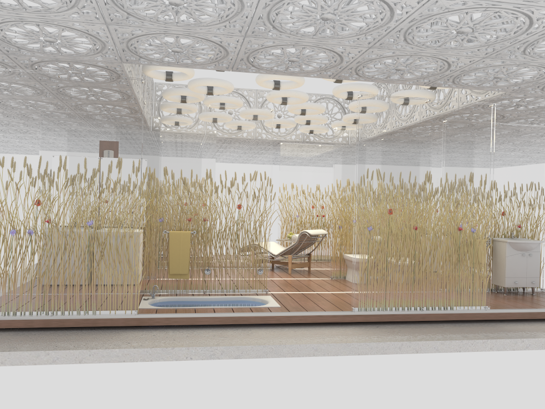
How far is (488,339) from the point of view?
215 inches

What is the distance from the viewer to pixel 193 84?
24.1ft

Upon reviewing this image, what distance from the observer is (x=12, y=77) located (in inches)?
203

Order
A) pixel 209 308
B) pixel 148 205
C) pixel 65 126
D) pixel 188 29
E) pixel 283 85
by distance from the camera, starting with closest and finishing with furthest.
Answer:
1. pixel 188 29
2. pixel 65 126
3. pixel 209 308
4. pixel 148 205
5. pixel 283 85

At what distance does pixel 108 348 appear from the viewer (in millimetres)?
4731

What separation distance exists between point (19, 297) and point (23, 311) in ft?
0.52

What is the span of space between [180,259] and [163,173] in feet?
3.90

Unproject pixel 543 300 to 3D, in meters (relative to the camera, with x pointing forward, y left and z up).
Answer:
(6.98, -3.84, -1.36)

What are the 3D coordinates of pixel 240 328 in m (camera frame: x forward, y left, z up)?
(5.60, 0.37, -1.42)

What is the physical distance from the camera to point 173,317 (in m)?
5.49

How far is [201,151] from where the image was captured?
6.75 meters

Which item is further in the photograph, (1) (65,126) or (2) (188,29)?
(1) (65,126)

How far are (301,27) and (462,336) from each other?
3787 millimetres

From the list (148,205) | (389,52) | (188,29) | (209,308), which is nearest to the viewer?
(188,29)

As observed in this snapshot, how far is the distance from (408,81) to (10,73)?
4.48 metres

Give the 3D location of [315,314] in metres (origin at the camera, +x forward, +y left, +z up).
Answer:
(5.80, -0.51, -1.30)

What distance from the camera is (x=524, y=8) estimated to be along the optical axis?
370 cm

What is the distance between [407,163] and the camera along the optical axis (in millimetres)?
5974

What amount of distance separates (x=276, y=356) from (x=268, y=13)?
10.7ft

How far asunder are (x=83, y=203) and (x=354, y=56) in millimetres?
3245

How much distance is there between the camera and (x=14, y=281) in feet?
17.0

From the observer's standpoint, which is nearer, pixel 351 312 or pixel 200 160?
pixel 351 312
